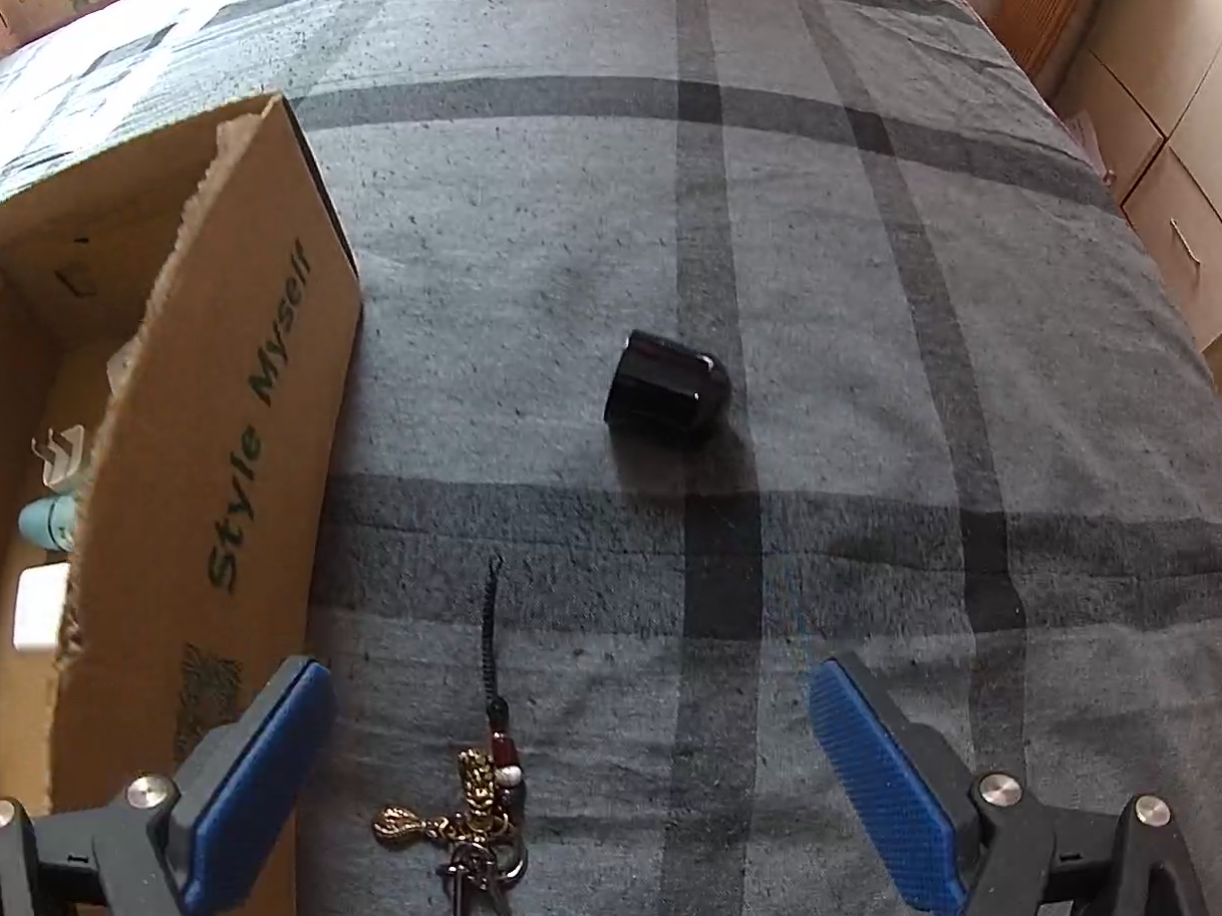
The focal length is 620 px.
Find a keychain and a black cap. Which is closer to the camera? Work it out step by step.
Keychain: at (479, 826), depth ≈ 17.9 cm
Black cap: at (666, 391), depth ≈ 21.1 cm
Compare the depths: 17.9 < 21.1
Closer to the camera: keychain
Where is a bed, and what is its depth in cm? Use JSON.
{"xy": [790, 214], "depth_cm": 28.6}
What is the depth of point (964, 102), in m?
0.35
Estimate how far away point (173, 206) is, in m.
0.20
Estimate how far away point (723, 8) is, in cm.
39.9
